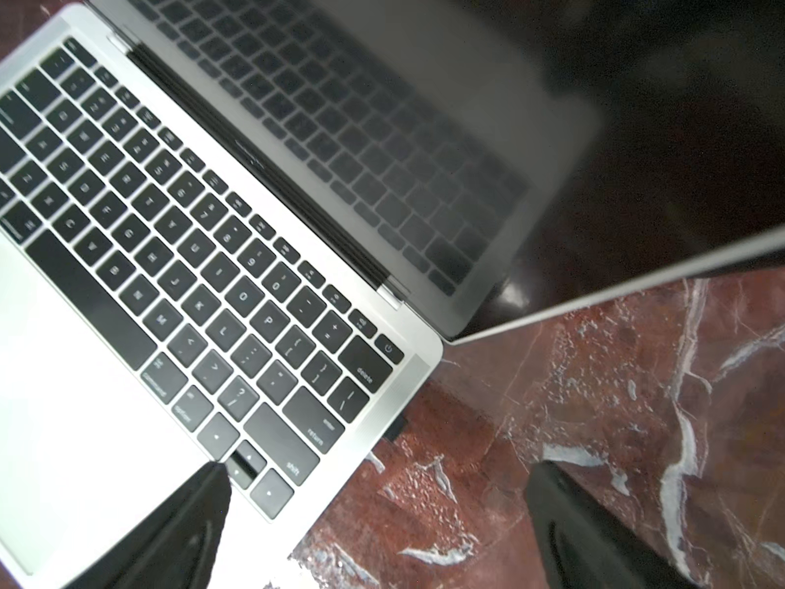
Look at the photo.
<question>How far is the laptop at column 236, row 199 laterally from where the fingertips are? Report lengths in centimeters. No need to be exact. Positive means right.</question>
<answer>-8</answer>
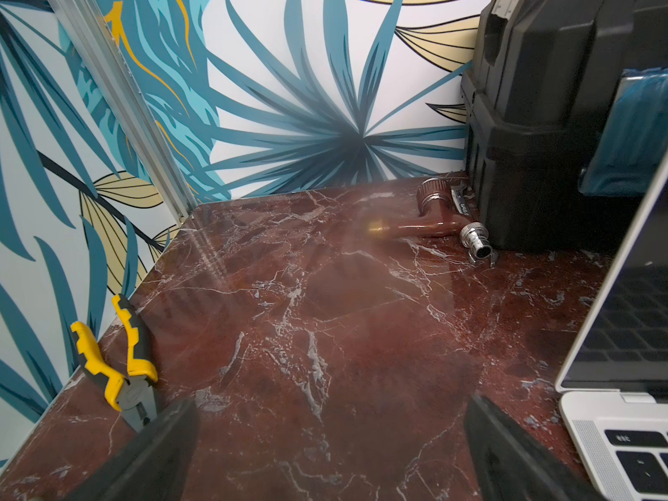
<question>How far is the laptop at column 643, row 383 laterally from where the fingertips are? Report lengths in centimeters. No need to be exact. Use signs: + is right.</question>
<answer>18</answer>
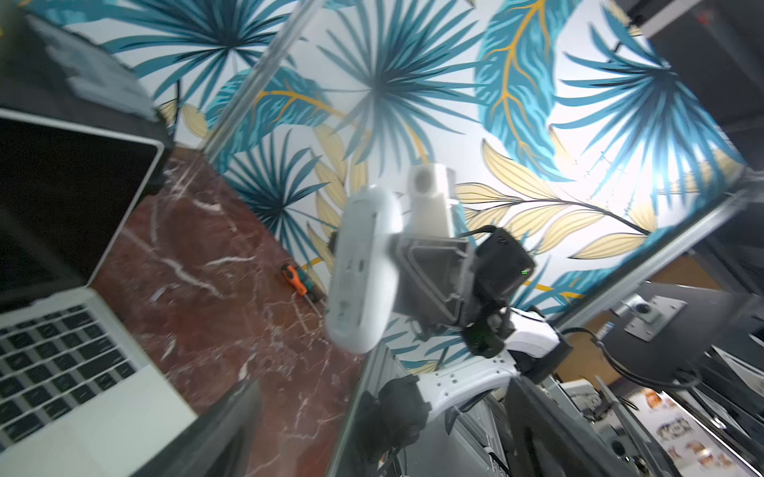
<question>How far is the laptop at column 94, row 411 laterally from where the fingertips are? Report lengths in centimeters. No need to be exact. Count right as positive.</question>
<answer>-29</answer>
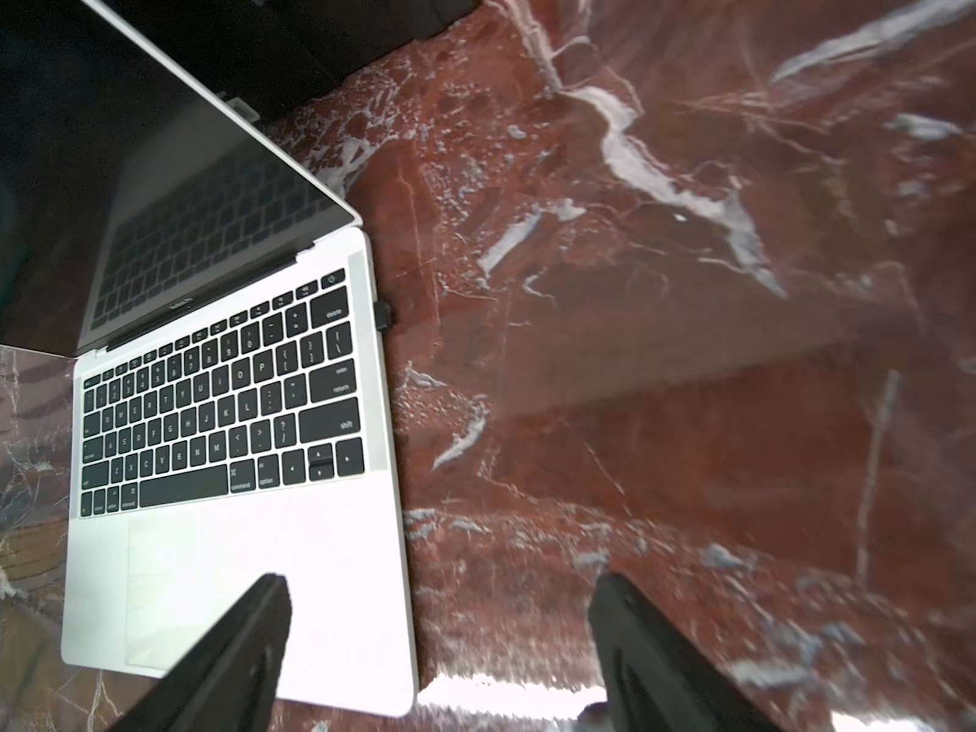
<question>How far is the laptop at column 125, row 194 laterally from where the fingertips are? Report lengths in centimeters. No need to be exact. Use signs: + is right.</question>
<answer>-14</answer>
